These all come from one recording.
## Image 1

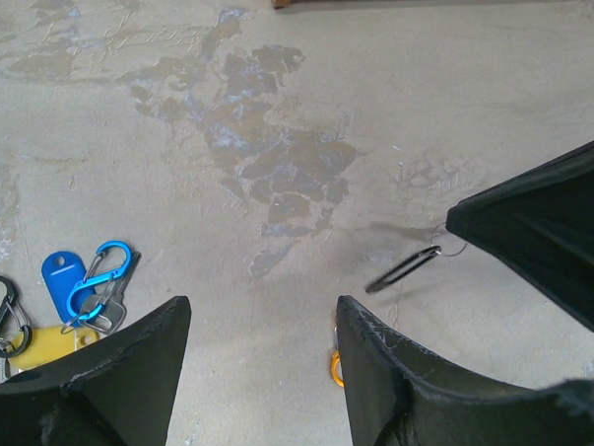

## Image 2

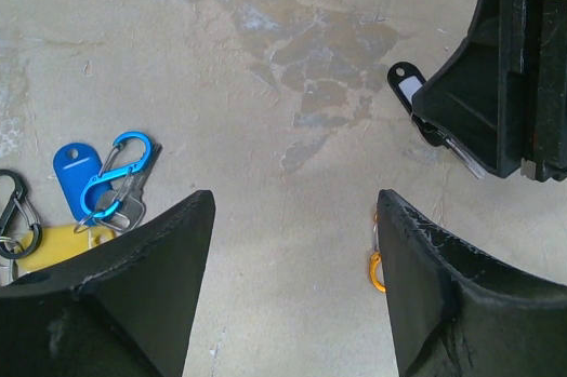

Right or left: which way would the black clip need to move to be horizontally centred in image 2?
Right.

